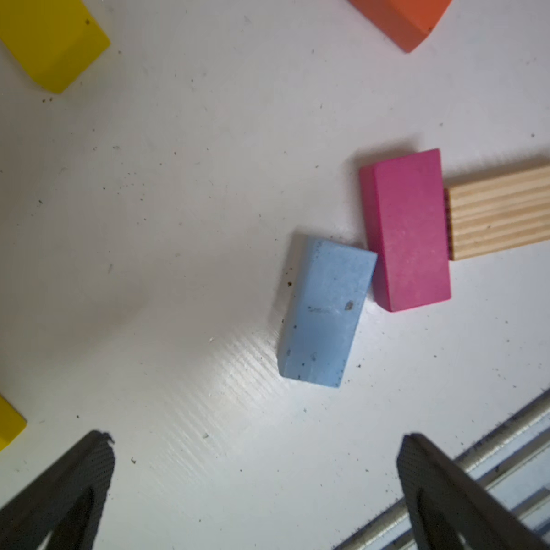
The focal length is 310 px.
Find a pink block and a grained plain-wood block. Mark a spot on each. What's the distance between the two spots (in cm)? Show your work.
Pink block: at (401, 184), depth: about 12.3 cm
Grained plain-wood block: at (511, 211), depth: about 12.8 cm
Difference across the image: about 4.9 cm
Depth difference = 12.8 - 12.3 = 0.5 cm
Distance = sqrt(difference across the image^2 + depth difference^2) = sqrt(4.9^2 + 0.5^2) = 4.9 cm
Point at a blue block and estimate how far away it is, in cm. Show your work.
Location: (337, 266)
Opposite edges: (305, 381), (343, 244)
Size in pixels = sqrt((343 - 305)^2 + (381 - 244)^2) = 142 px
Physical size: about 5.9 cm
Distance from the camera = focal length * physical size / size in pixels = 310 * 5.9 / 142 = 12.9 cm
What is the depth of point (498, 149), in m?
0.136
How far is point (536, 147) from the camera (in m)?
0.136
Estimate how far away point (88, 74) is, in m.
0.121
